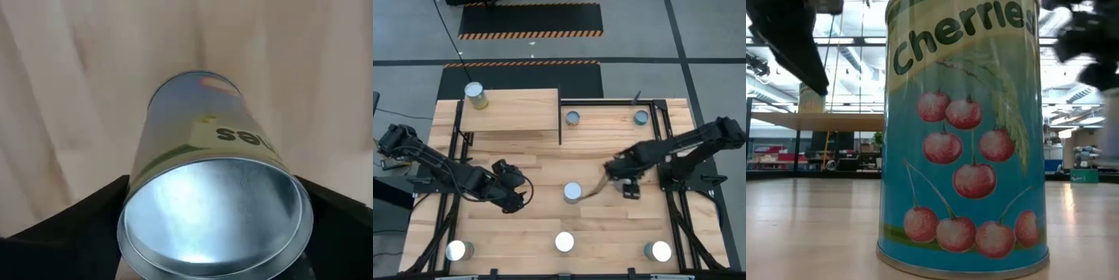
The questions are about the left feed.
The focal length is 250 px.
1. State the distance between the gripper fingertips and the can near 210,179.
1.8 cm
